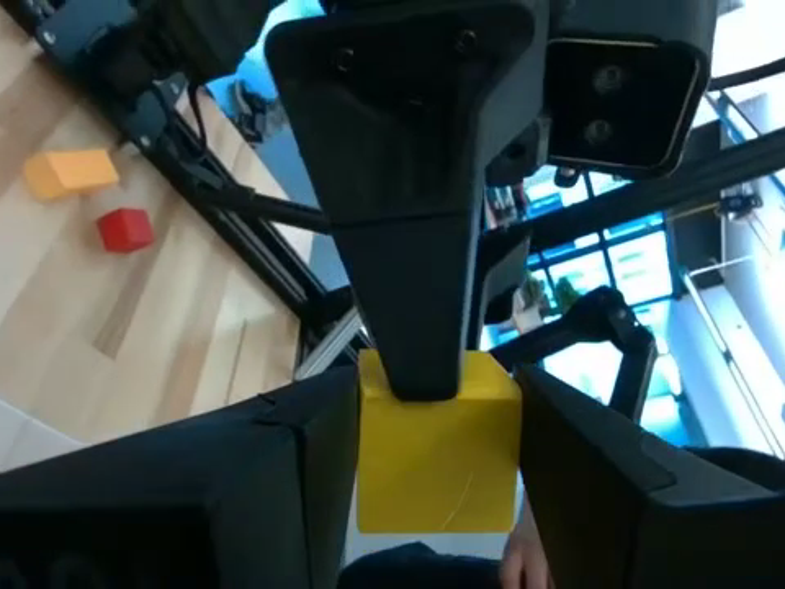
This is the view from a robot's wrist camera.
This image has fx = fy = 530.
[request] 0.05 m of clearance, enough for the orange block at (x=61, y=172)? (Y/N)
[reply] Y.
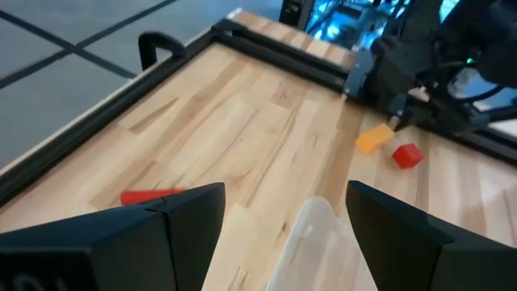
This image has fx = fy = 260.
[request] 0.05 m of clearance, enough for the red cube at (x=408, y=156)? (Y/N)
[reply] Y.
